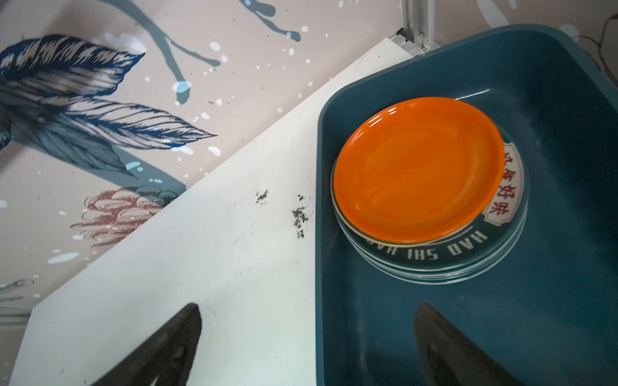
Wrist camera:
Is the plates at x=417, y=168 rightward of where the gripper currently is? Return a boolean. True
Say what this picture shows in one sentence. It shows a robot gripper's view of a stack of round plates in a dark bin on a white table next to a patterned wall.
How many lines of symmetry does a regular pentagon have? A regular pentagon has five lines of symmetry.
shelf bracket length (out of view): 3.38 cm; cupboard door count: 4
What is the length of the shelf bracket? 3.38 cm
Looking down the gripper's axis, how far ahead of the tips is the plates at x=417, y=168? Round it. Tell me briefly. Roughly 14 cm ahead of the tips.
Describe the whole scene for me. A dark teal plastic bin sits on a white surface, with a stack of round plates inside it. The wall behind has a pale pinkish pattern with large blue leaves and a reddish flower. Two dark, blurry gripper fingers show at the bottom edge.
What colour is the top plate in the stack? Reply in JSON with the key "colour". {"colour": "orange"}
